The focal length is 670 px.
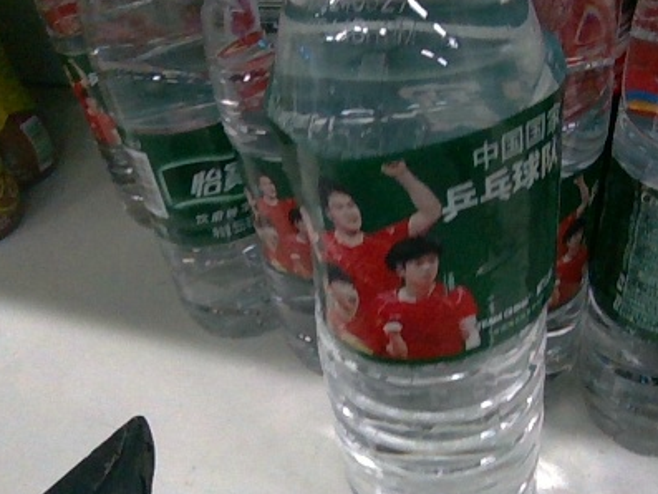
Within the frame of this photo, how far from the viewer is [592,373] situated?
239 millimetres

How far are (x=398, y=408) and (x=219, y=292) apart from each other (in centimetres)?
16.6

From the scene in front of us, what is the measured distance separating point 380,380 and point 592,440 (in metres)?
0.142

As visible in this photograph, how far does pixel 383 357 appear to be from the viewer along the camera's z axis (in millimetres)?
147

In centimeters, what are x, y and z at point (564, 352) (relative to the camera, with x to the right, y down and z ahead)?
(8.9, 4.0, 24.2)

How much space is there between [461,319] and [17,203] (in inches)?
15.21

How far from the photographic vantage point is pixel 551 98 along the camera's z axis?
0.406ft

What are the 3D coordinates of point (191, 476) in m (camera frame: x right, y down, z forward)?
(-0.057, 0.095, 0.270)

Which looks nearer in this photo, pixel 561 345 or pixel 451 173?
pixel 451 173

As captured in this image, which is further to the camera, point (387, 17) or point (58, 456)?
point (58, 456)

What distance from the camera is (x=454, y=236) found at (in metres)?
0.126

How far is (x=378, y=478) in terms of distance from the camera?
0.193m

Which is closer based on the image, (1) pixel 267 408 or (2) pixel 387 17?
(2) pixel 387 17

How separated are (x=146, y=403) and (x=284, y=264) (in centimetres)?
10.5

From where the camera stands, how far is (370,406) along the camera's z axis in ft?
0.543

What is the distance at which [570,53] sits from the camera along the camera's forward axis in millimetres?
179

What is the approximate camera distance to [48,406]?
31.6 cm
